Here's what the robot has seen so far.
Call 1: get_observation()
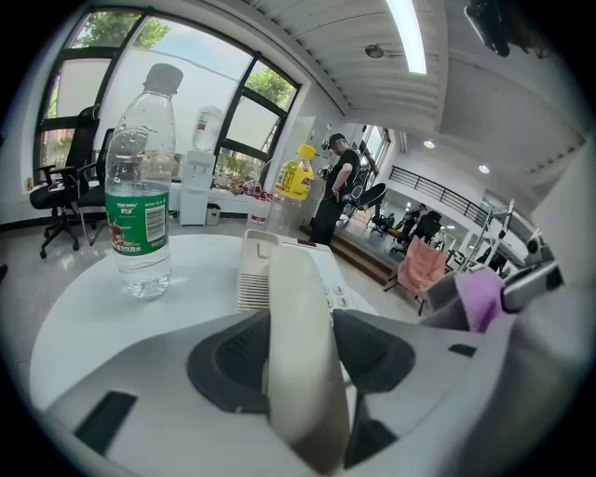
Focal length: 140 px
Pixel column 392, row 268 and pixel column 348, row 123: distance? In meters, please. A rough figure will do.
3.4
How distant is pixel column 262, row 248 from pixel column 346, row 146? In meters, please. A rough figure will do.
1.7
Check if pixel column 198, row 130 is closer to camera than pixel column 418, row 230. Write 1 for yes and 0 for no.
1
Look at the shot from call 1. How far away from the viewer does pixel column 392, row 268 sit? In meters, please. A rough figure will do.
2.0
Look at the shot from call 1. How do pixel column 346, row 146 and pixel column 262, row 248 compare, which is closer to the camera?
pixel column 262, row 248
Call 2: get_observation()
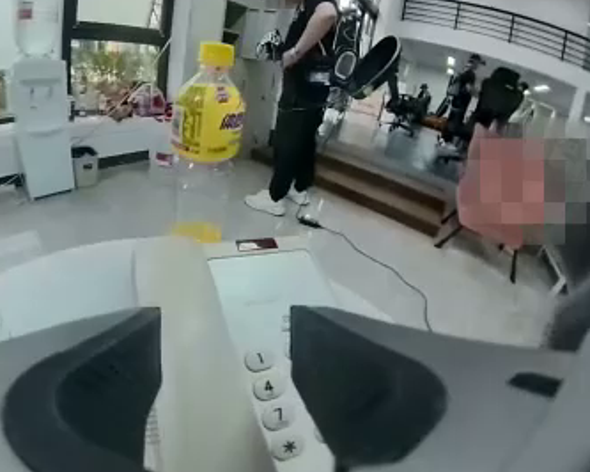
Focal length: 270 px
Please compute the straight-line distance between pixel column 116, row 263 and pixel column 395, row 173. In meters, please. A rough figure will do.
2.6
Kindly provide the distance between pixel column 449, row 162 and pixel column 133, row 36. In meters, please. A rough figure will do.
3.8
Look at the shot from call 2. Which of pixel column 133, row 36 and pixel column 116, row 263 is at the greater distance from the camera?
pixel column 133, row 36
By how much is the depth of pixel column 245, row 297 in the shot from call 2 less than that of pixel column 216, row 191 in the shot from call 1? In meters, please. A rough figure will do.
1.5
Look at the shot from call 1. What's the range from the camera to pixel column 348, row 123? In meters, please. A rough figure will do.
2.7
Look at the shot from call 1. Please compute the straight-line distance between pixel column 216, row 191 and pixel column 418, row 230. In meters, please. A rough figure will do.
3.5
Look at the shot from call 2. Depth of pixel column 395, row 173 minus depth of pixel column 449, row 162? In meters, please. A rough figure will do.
-0.7
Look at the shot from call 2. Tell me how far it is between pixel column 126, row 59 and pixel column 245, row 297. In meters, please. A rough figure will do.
2.5
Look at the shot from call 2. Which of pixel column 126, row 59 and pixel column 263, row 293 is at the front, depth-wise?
pixel column 263, row 293
